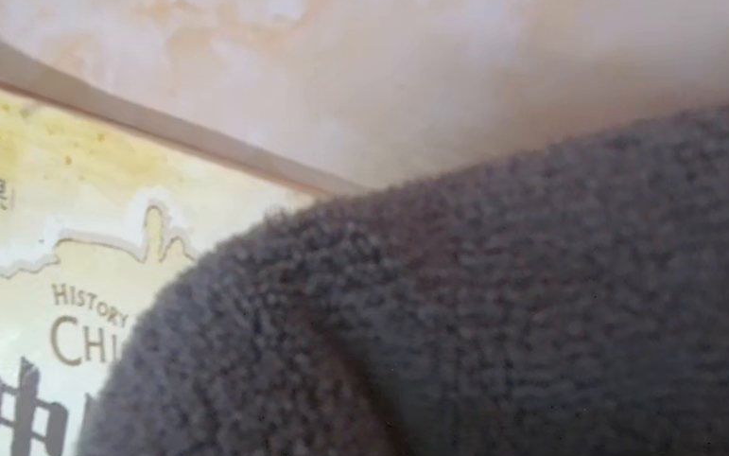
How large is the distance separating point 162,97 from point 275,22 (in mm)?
23

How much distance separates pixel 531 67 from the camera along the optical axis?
0.093m

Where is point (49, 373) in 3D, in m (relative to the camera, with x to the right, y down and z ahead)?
(-0.062, 0.026, 0.116)

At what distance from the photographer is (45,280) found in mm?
115

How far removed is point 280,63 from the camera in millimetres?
103

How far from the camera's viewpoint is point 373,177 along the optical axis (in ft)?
0.325

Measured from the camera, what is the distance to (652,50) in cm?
8.9

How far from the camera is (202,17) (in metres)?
0.106

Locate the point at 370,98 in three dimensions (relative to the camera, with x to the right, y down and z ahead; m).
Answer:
(0.000, -0.017, 0.099)

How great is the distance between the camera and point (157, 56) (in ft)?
0.358

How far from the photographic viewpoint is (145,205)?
108 millimetres

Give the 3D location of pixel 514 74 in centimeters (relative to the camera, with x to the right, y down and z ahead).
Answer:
(1.9, -1.8, 9.4)

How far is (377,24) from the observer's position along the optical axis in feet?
0.323
